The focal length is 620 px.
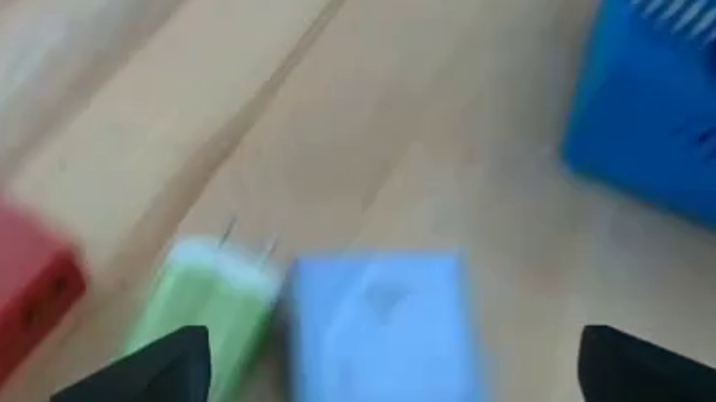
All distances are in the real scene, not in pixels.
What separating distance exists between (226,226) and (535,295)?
95 mm

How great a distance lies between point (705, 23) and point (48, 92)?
0.246 m

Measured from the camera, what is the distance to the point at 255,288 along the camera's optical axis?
143mm

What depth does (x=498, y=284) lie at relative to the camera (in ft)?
0.624

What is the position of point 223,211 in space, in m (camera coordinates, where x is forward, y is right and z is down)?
(0.184, -0.040, 0.003)

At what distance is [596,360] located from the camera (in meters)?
0.099

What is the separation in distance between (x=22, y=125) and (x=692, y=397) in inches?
7.32

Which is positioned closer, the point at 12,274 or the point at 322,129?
the point at 12,274

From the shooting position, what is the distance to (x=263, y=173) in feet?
0.637

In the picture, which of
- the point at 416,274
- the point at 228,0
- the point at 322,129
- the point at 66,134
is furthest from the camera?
the point at 228,0

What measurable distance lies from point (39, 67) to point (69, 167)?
0.041 m

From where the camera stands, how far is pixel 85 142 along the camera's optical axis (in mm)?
187

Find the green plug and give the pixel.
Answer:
[213, 322]

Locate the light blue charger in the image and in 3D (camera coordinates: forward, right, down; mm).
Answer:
(387, 366), at (140, 7, 38)

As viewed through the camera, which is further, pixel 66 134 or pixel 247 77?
pixel 247 77

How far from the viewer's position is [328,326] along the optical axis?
142 mm

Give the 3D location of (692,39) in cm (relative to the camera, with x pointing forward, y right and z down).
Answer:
(26.1, 13.5, -6.5)

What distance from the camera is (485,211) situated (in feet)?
0.669

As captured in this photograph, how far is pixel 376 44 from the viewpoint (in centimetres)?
23.5
